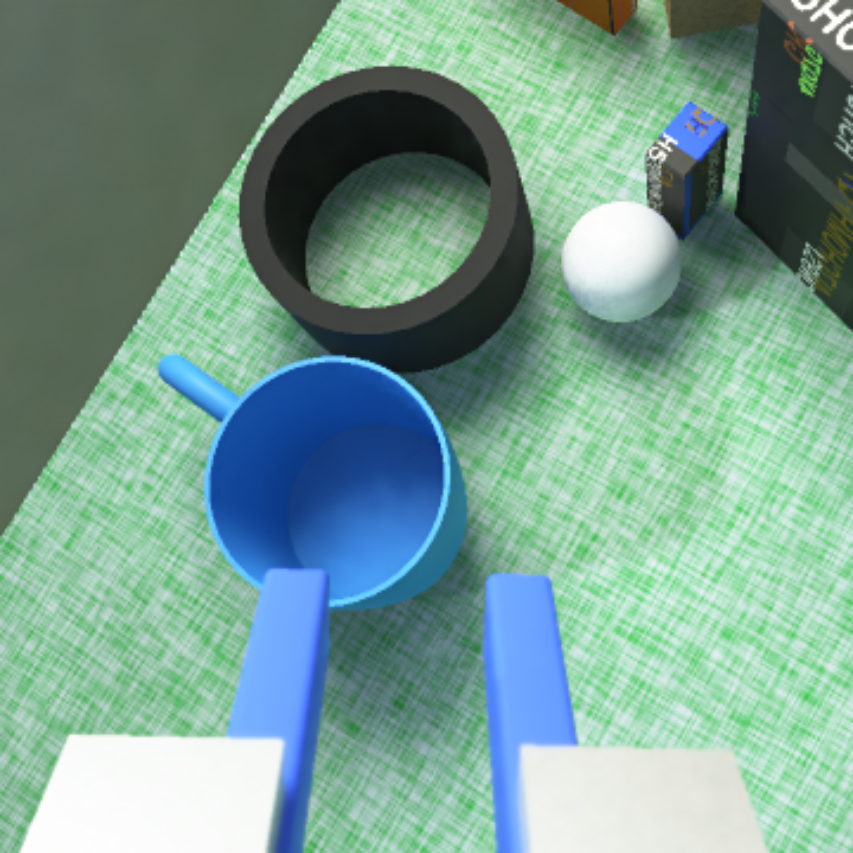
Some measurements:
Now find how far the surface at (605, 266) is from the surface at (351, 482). About 4.5 inches.
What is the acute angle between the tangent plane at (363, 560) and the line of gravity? About 90 degrees.
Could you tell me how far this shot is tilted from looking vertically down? About 17 degrees.
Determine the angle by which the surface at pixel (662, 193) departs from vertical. About 0 degrees.
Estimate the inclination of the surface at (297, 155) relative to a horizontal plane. About 90 degrees.
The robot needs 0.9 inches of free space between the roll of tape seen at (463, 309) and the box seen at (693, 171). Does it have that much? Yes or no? Yes.
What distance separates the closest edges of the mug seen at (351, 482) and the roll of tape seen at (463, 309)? About 0.5 inches.
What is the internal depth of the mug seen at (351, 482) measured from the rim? About 2.5 inches.
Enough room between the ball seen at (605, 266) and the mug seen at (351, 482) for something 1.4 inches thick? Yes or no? Yes.
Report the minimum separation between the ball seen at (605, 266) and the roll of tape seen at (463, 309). About 0.5 inches.
